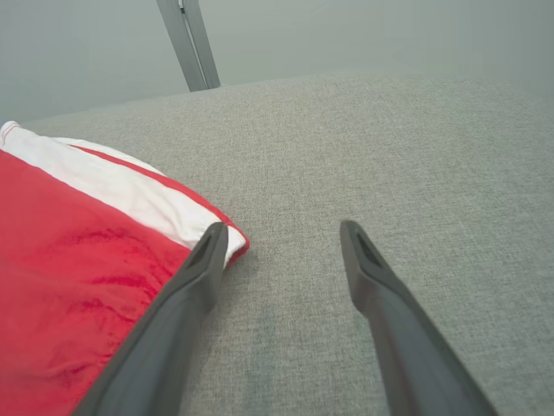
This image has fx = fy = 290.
Along the optical axis, the spot at pixel 53,51 is offset behind the spot at pixel 289,90 by 24.2 centimeters.
The scene depth at the spot at pixel 86,270 is 14.4 centimeters.
The spot at pixel 392,20 lies at roughly 55.6 centimeters from the camera.
Seen from the camera, the spot at pixel 268,47 lies at a depth of 58.0 centimeters.
